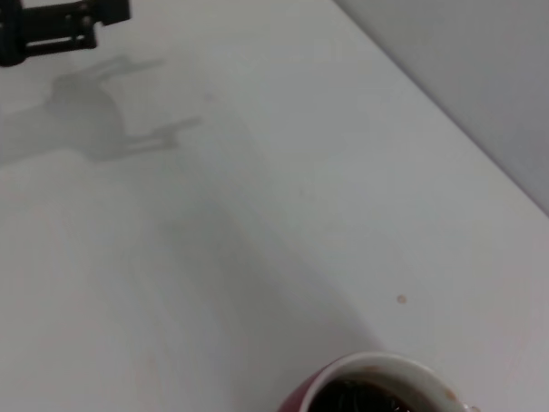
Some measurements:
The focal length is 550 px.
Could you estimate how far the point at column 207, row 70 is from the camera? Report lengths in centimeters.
approximately 45.4 cm
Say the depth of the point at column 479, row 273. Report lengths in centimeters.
approximately 37.8 cm
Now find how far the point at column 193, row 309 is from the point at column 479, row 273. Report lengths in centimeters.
approximately 19.5 cm
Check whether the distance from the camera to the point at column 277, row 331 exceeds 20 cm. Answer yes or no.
yes
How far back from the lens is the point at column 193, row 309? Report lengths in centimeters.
approximately 33.1 cm
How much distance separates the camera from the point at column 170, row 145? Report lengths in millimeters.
approximately 402 mm
